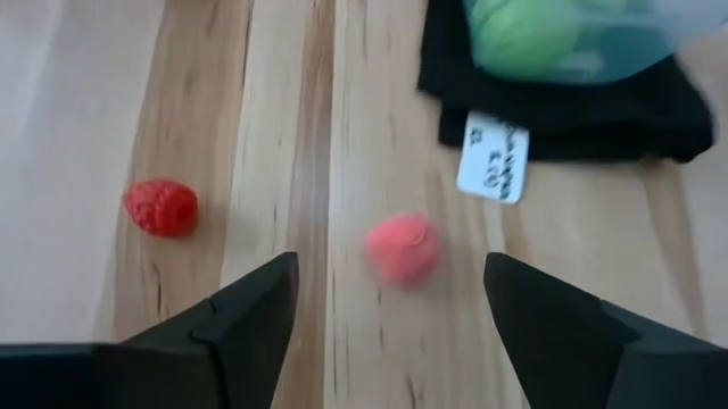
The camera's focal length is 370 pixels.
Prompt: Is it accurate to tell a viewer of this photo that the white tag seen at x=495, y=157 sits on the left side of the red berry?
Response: no

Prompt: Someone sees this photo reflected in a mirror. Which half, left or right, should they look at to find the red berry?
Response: right

